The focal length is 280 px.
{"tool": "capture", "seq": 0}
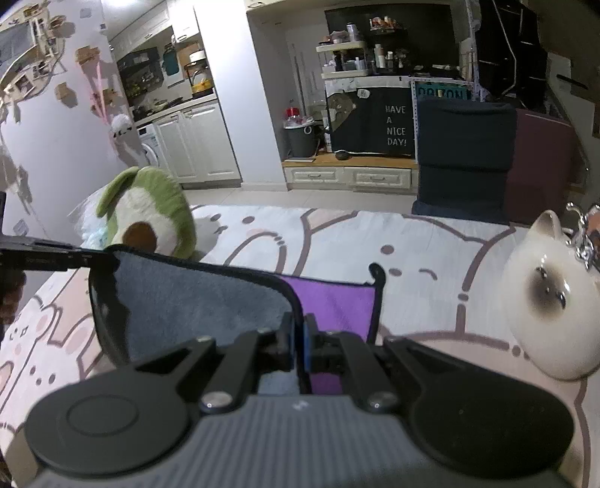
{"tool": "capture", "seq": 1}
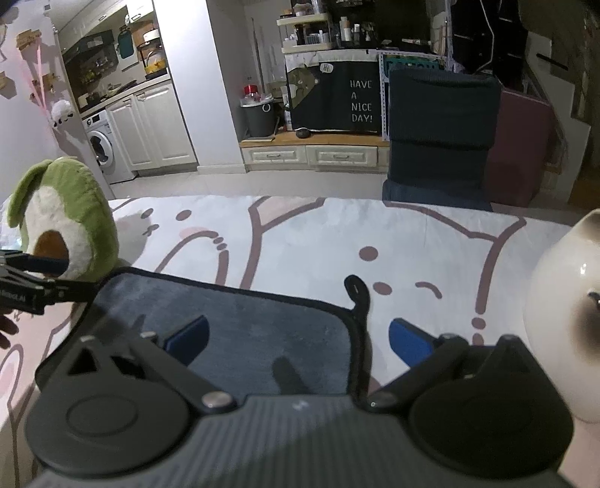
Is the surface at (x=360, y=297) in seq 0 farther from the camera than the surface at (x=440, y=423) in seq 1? yep
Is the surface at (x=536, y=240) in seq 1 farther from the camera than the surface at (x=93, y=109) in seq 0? nope
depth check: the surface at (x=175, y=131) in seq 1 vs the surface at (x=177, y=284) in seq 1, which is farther the surface at (x=175, y=131) in seq 1
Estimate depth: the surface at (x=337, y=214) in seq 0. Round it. 0.47 metres
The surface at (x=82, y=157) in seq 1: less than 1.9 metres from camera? yep
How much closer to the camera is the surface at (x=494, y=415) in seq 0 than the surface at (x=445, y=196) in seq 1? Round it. 0.81 metres
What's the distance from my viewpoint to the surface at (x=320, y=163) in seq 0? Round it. 2.04 metres
